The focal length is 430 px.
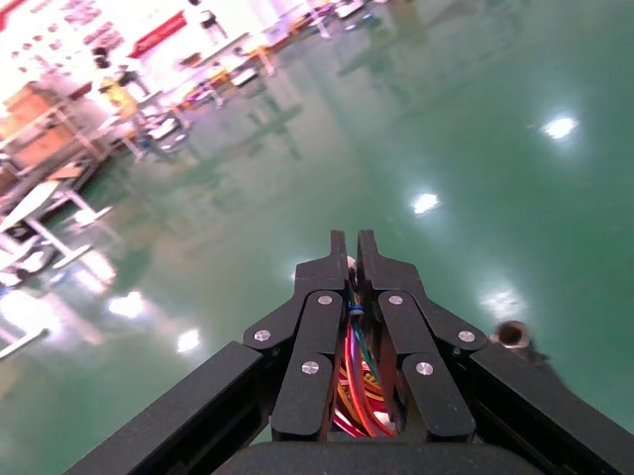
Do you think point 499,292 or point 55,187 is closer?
point 499,292

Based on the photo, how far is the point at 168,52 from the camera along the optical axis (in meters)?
5.179

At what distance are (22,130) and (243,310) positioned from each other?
470.1 cm

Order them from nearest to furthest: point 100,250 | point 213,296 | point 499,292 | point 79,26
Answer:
point 499,292 → point 213,296 → point 100,250 → point 79,26

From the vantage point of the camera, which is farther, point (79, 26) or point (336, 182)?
point (79, 26)

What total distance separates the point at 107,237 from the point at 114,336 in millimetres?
1447

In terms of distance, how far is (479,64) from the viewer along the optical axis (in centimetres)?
288.6

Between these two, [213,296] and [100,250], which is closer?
[213,296]

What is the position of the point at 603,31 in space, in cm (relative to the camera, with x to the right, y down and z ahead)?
(170.8, -123.1, 251.3)

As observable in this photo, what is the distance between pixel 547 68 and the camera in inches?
98.39

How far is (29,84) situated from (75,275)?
310.1cm

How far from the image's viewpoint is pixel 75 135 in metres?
5.461

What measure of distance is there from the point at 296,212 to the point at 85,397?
62.19 inches

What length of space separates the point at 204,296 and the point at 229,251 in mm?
337

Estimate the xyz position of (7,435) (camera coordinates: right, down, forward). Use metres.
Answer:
(-1.743, 1.121, 2.441)

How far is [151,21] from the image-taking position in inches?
206.91

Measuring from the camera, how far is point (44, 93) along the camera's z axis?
17.445ft

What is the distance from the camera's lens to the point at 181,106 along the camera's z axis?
17.610ft

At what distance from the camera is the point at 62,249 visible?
13.130ft

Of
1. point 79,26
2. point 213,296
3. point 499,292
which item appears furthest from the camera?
point 79,26

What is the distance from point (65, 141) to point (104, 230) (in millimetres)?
2153

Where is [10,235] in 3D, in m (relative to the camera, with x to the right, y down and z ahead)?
(-2.821, -0.022, 4.012)

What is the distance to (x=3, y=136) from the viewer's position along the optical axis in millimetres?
5328
